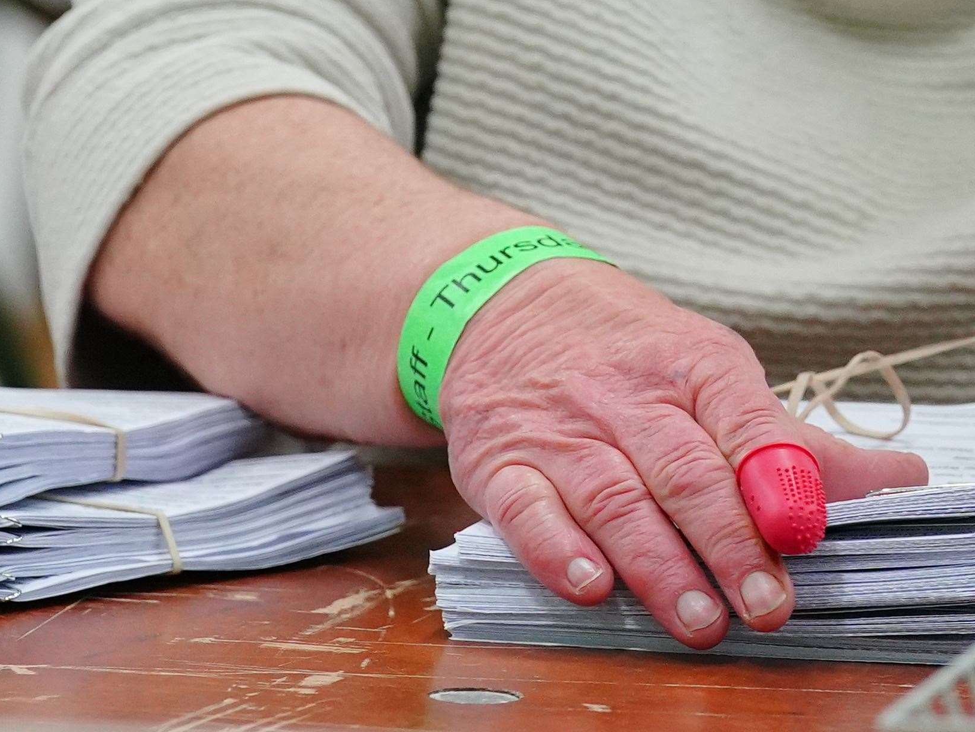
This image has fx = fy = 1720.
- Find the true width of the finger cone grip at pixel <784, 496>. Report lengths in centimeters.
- 2.0 centimeters.
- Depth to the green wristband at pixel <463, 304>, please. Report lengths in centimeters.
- 55.3 centimeters.
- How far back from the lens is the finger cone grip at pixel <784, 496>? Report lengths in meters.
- 0.449 meters.
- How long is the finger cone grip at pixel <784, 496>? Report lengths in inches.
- 1.2 inches.
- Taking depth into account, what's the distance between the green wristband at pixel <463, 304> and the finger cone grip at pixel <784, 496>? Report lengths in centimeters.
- 14.2 centimeters.
